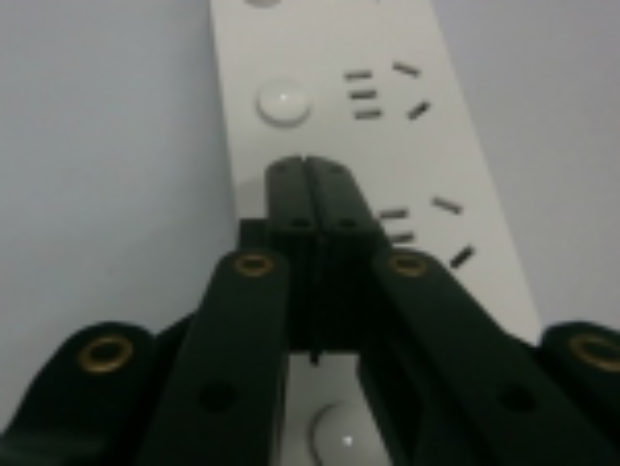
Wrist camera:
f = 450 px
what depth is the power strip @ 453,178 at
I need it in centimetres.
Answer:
11.8 centimeters
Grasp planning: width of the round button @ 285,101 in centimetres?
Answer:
1.4 centimeters
